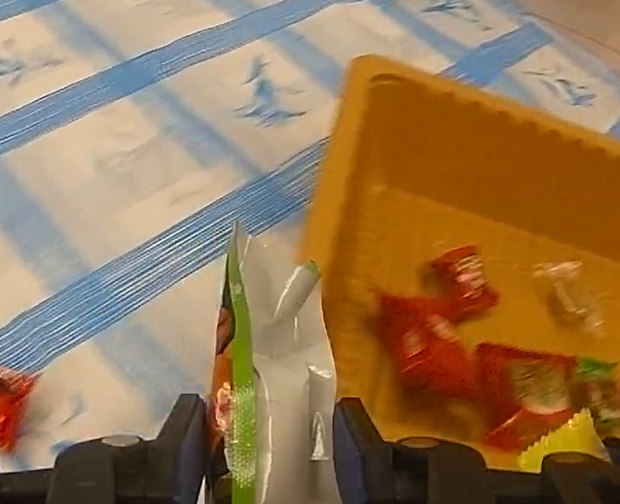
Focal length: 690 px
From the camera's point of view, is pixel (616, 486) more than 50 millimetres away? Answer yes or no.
Yes.

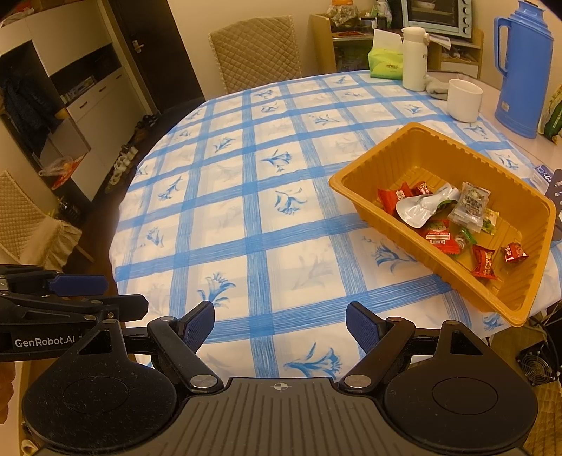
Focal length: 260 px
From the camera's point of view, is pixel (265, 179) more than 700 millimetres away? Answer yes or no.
No.

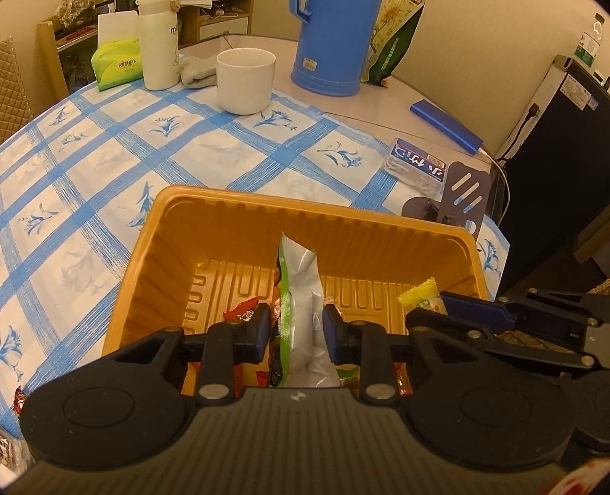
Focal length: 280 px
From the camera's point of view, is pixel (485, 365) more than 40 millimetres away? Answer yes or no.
Yes.

